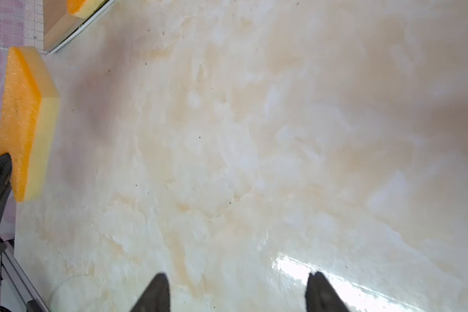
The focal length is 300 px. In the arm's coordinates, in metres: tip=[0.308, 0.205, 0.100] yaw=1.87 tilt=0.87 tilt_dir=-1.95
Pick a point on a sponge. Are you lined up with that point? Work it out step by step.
Sponge: pixel (30, 98)
Spot straight below the gripper: (348, 223)
Offset right in the picture ≈ -0.215 m
Offset up in the picture ≈ 0.069 m
Picture right, in the arm's axes = (cos(yaw), sin(yaw)) = (cos(1.87), sin(1.87)) = (-0.295, 0.956)
Picture up, in the arm's axes = (-sin(yaw), cos(yaw)) = (-0.956, -0.295)
Move = offset right * picture right + offset up * picture up = -0.215 * (-0.295, 0.956) + 0.069 * (-0.956, -0.295) = (-0.003, -0.226) m
Goal = tip + move = (0.308, 0.205) + (-0.003, -0.226) = (0.305, -0.021) m
Distance to move = sqrt((-0.003)^2 + (-0.226)^2) = 0.226 m
Lined up (within 0.02 m)? 0.226 >= 0.02, so no
